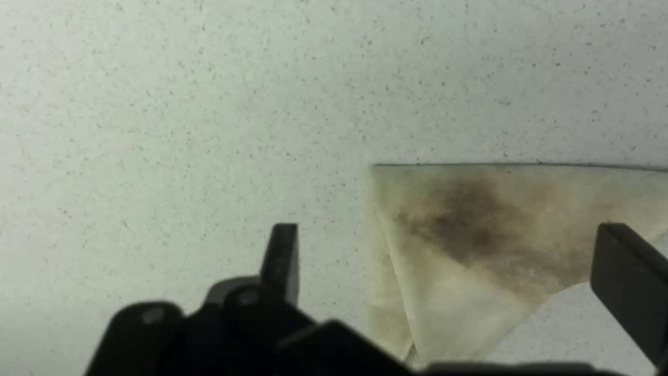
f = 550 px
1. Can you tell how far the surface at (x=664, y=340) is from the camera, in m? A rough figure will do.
0.13 m.
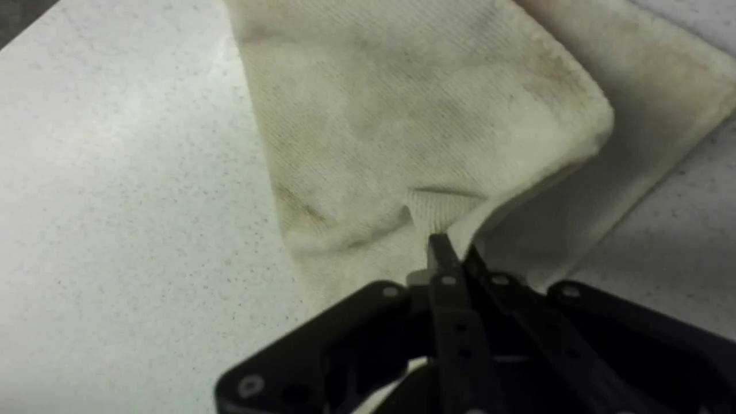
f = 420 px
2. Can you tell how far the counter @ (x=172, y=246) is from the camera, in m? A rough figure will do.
0.28 m.
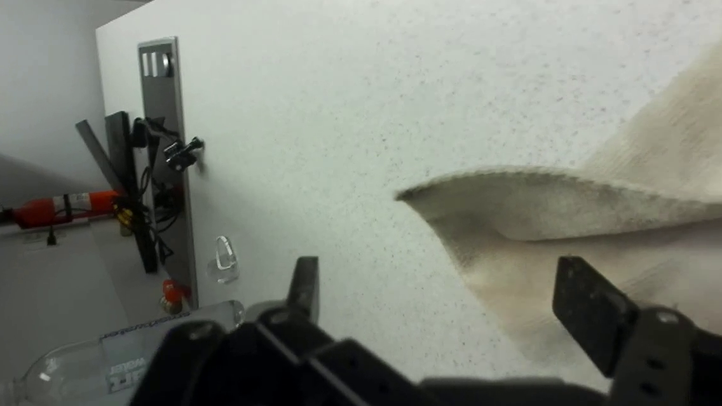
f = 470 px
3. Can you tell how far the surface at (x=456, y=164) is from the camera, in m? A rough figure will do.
0.29 m.
